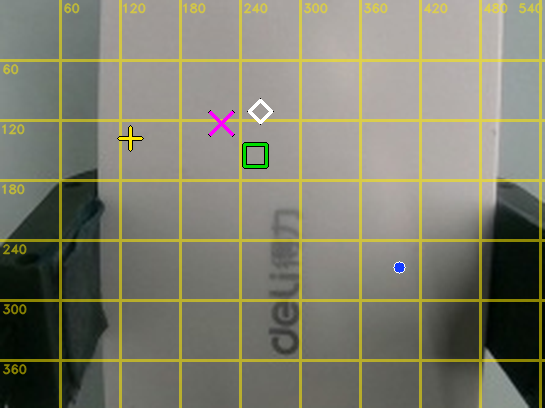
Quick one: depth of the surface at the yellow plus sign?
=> ~84 millimetres.
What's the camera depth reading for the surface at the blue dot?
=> ~87 millimetres.
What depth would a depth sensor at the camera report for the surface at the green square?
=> ~84 millimetres.
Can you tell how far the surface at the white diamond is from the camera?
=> ~84 millimetres.
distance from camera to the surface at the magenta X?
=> ~84 millimetres.
